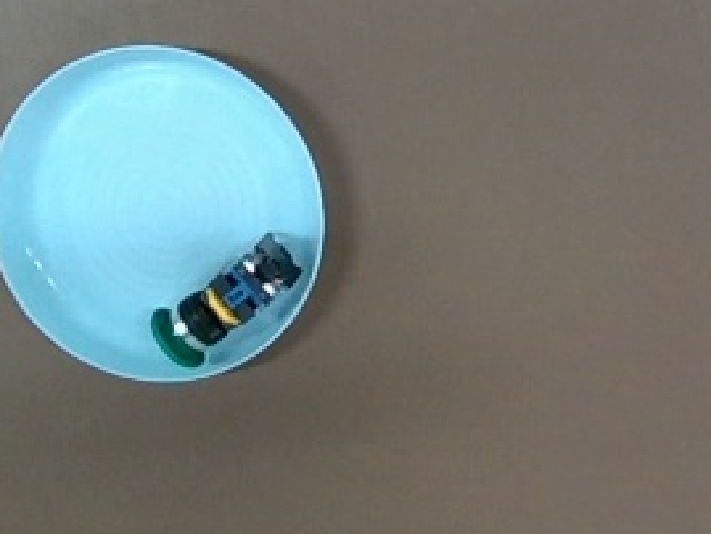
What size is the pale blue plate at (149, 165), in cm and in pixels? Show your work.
Real size ≈ 18.5 cm
Opposite edges: (34, 92), (277, 335)
Apparent size = √((277 − 34)² + (335 − 92)²) = 344 px
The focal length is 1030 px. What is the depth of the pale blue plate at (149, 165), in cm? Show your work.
Distance from the camera = focal length × real size / apparent size = 1030 × 18.5 / 344 = 55.4 cm
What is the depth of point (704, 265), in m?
0.56
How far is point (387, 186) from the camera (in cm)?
56.0
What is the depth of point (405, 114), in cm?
55.4
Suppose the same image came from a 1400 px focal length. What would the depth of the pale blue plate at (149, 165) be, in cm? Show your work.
Distance from the camera = focal length × real size / apparent size = 1400 × 18.5 / 344 = 75.3 cm
